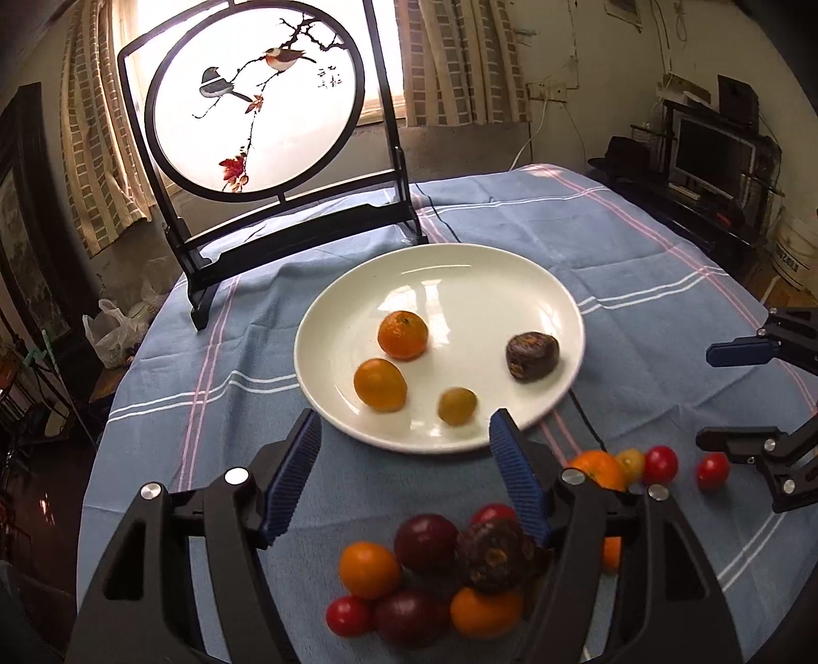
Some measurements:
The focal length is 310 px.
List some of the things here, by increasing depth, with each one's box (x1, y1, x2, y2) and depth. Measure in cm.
dark brown dried fruit: [457, 519, 536, 593], 11.6 cm
orange fruit: [338, 541, 401, 600], 13.4 cm
orange fruit: [568, 450, 627, 491], 14.7 cm
red cherry tomato: [470, 504, 517, 525], 15.2 cm
orange fruit: [615, 448, 645, 484], 15.4 cm
orange fruit: [353, 359, 407, 412], 22.2 cm
dark brown dried fruit: [506, 331, 559, 382], 22.3 cm
orange fruit: [377, 311, 428, 361], 25.7 cm
white plate: [294, 244, 585, 454], 32.0 cm

